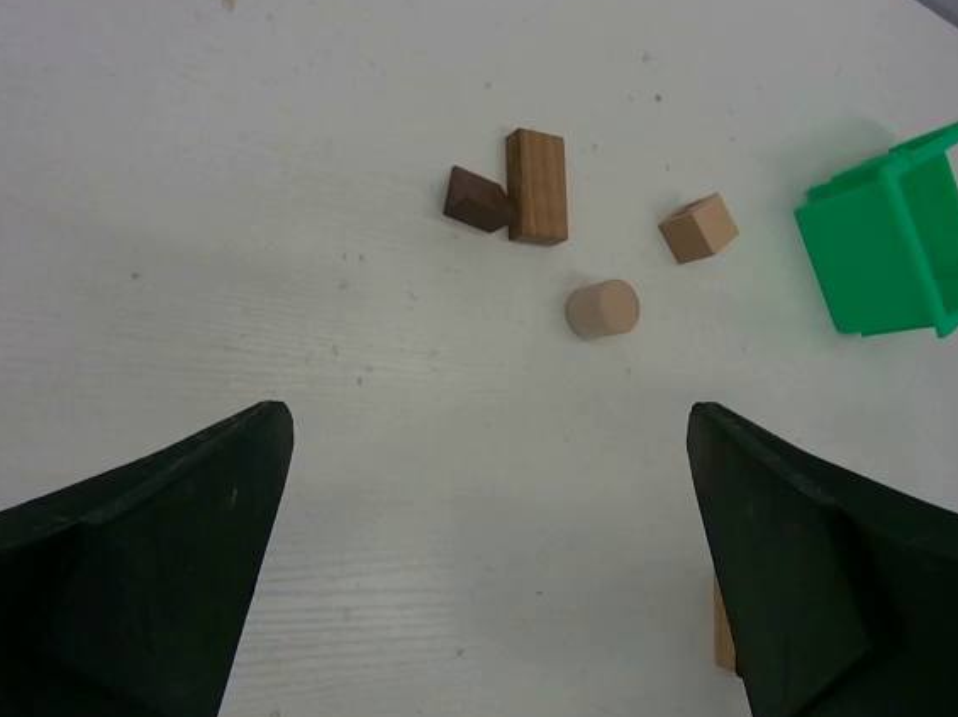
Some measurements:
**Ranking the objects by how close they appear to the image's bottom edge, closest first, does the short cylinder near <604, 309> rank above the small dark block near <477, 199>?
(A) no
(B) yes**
(B) yes

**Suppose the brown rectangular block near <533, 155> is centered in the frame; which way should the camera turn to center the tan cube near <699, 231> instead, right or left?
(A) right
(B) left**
(A) right

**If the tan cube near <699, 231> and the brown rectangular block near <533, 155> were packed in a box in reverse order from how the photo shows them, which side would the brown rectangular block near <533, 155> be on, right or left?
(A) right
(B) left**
(A) right

